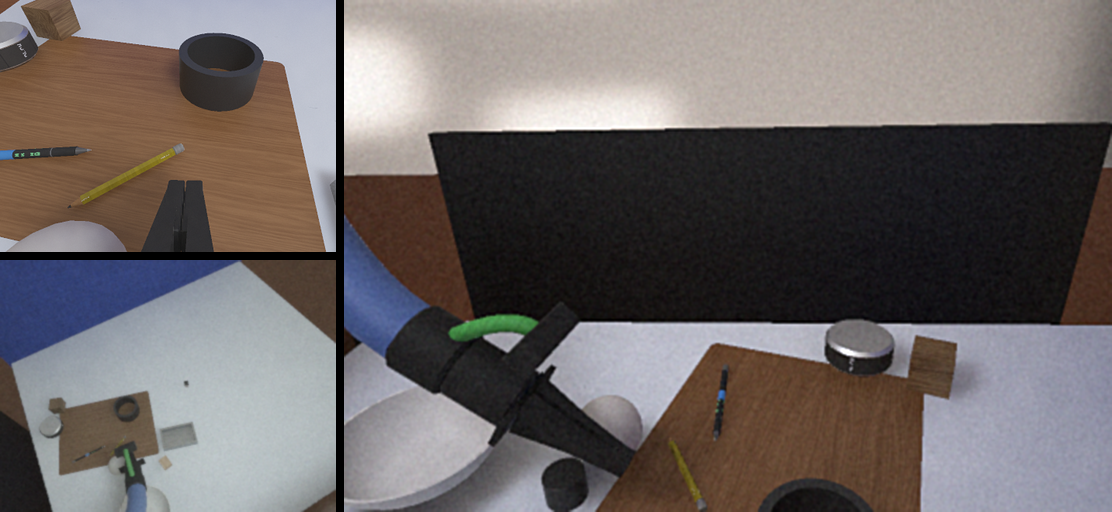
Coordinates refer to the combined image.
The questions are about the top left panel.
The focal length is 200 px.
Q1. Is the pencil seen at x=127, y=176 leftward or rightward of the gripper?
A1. left

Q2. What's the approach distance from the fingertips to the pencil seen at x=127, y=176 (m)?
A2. about 0.049 m

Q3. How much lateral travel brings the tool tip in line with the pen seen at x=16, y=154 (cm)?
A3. left 15.0 cm

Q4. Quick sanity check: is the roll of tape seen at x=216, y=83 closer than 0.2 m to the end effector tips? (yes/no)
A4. yes

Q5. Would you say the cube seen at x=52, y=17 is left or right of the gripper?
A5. left

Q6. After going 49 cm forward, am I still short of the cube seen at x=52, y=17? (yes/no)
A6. no

